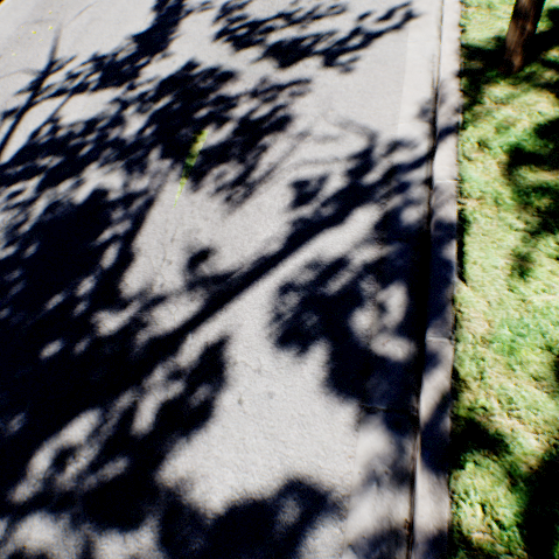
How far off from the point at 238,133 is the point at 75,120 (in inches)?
96.3

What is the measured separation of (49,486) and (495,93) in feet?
15.6

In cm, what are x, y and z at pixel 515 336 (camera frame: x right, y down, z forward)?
(146, 36, 226)

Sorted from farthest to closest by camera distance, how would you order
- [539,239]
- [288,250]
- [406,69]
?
1. [406,69]
2. [288,250]
3. [539,239]

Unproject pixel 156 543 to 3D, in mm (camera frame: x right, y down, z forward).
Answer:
(-746, 1617, 2257)

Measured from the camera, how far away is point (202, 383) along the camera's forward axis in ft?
8.91

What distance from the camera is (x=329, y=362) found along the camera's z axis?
8.46ft

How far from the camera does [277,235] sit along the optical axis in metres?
3.25

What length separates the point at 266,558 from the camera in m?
2.09

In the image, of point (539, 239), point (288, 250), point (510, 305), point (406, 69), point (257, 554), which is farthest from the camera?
point (406, 69)

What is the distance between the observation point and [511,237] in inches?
102

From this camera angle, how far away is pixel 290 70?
14.6ft

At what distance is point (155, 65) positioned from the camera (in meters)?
5.23

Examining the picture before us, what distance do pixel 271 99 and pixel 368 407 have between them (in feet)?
11.4

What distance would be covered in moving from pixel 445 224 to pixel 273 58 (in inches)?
127

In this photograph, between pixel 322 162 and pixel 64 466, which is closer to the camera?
pixel 64 466

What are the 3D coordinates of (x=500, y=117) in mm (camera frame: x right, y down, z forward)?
(1884, -1377, 3181)

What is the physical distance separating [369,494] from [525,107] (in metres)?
3.29

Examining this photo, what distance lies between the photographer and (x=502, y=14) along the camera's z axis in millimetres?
3868

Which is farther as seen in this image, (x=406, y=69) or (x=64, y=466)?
(x=406, y=69)

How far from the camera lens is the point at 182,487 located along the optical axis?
2.39 m

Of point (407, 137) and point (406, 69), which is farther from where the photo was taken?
point (406, 69)

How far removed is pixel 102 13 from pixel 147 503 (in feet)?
25.0
